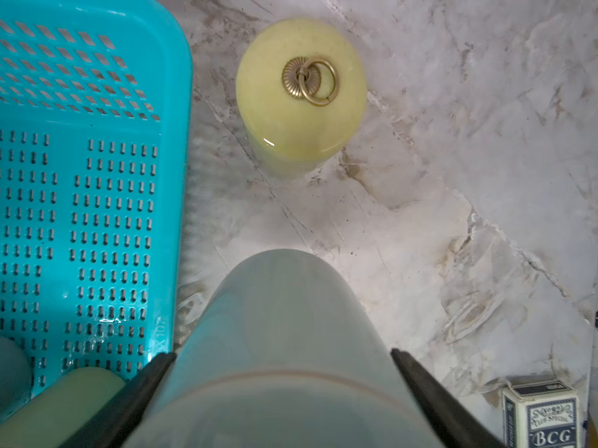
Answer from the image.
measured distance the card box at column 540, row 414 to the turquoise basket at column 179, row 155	38 centimeters
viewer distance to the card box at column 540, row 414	26 centimeters
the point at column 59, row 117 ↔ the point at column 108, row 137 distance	4 centimeters
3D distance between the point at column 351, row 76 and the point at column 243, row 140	12 centimeters
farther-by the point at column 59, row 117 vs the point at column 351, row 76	5 centimeters
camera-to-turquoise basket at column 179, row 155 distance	12 centimeters
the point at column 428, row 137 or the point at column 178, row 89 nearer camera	The point at column 178, row 89
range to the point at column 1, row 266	20 centimeters
